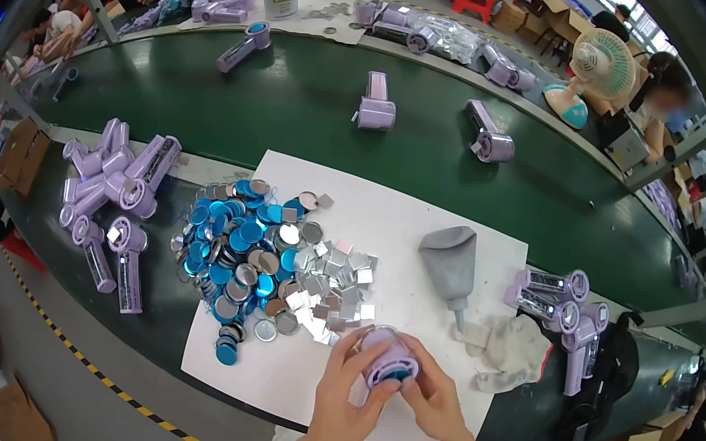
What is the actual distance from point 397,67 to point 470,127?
22.9 centimetres

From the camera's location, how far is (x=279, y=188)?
1.309 feet

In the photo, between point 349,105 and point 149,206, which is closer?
point 149,206

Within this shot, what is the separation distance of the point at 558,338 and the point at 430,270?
30.3 centimetres

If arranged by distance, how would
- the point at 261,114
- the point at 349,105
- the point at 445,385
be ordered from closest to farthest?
the point at 445,385, the point at 349,105, the point at 261,114

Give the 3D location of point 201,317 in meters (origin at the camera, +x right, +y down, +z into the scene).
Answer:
(-0.218, 0.134, 0.328)

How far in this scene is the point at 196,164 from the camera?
40.1cm

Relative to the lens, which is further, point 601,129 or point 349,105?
point 601,129

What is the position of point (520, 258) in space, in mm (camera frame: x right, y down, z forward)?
(290, 61, 403)

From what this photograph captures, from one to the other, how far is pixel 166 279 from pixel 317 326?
9.78 inches

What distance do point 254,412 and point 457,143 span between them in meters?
0.568

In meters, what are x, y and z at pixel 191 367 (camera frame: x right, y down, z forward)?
(-0.236, 0.207, 0.302)

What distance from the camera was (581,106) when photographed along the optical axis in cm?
54.3

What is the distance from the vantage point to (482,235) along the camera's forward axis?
1.334 feet

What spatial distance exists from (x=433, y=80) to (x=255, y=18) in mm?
524

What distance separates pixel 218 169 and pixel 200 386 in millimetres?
337

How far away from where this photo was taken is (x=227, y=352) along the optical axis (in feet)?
1.015

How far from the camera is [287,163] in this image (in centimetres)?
41.3

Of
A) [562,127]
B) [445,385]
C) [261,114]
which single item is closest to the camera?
[445,385]

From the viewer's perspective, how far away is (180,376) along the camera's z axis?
0.297 meters

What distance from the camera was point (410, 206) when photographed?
1.344 feet

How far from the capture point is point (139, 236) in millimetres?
335
